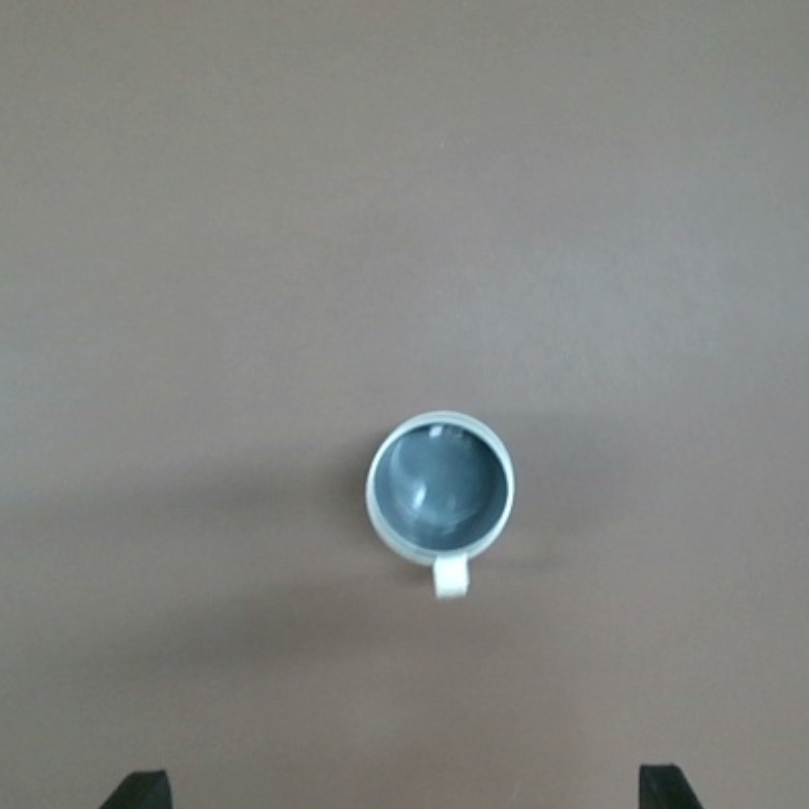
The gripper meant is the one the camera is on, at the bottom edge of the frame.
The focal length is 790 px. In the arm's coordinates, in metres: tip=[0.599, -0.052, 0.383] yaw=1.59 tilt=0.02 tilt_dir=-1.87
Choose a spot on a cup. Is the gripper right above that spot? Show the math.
Cup: at (442, 485)
Going straight down, the gripper lands at: (447, 532)
Error right in the image ≈ -0.003 m
Error up in the image ≈ 0.027 m
Image right, in the arm's axes = (cos(yaw), sin(yaw)) = (cos(1.59), sin(1.59)) = (-0.019, 1.000)
Image up, in the arm's axes = (-sin(yaw), cos(yaw)) = (-1.000, -0.019)
Move = error right × image right + error up × image up = -0.003 × (-0.019, 1.000) + 0.027 × (-1.000, -0.019) = (-0.027, -0.004) m
New position = tip + move = (0.599, -0.052) + (-0.027, -0.004) = (0.572, -0.056) m
Distance to move = √((-0.027)² + (-0.004)²) = 0.027 m
Lined up (within 0.02 m)? 0.027 ≥ 0.02, so no
